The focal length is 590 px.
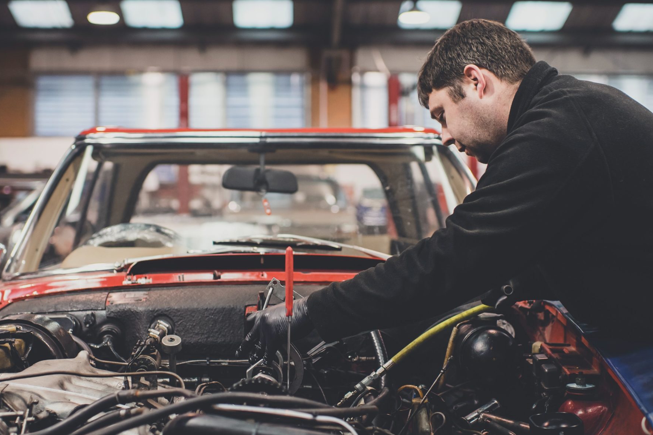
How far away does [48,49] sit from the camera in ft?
45.7

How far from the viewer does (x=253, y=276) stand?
2.03m

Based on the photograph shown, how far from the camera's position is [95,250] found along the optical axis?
2.28 meters

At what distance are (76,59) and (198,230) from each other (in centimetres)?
1281

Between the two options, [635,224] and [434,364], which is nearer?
[635,224]

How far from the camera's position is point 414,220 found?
282cm

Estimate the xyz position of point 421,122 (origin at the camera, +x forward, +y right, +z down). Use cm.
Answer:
(1513, 239, -241)

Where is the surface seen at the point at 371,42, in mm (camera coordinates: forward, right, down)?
(13944, 1046, -4089)

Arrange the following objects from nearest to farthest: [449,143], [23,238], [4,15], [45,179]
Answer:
[449,143] < [23,238] < [45,179] < [4,15]

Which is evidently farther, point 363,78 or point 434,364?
point 363,78

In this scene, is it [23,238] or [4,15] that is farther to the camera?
[4,15]

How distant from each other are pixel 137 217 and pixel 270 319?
1.71m

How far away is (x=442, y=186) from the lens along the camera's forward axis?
269 cm

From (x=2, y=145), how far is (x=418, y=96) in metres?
14.3

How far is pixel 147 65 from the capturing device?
13919mm

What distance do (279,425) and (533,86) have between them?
1065 mm

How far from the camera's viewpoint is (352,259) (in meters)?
2.13

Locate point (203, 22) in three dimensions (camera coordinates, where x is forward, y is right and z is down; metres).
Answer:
(13.38, -2.82, -4.45)

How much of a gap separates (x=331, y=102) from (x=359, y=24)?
1.89 metres

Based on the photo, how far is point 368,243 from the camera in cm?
263

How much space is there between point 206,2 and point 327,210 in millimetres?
7779

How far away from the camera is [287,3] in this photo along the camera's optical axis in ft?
42.7

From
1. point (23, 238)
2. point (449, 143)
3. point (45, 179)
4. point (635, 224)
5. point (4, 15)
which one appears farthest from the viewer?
point (4, 15)
